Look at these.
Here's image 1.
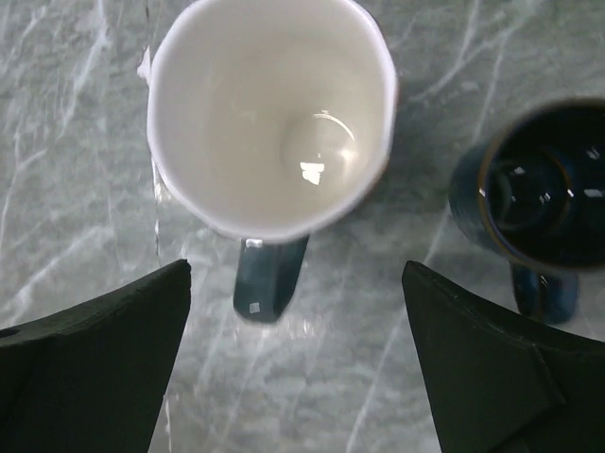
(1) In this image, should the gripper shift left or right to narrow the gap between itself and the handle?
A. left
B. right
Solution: B
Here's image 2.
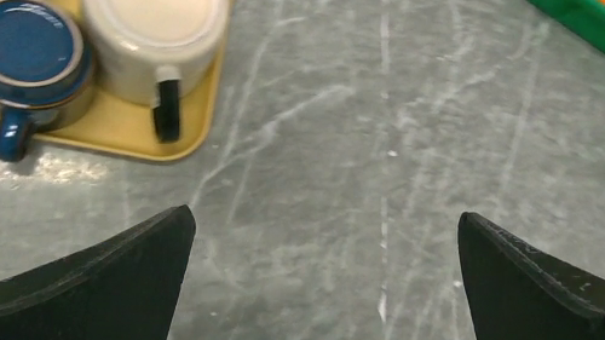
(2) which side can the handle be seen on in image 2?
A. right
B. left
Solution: B
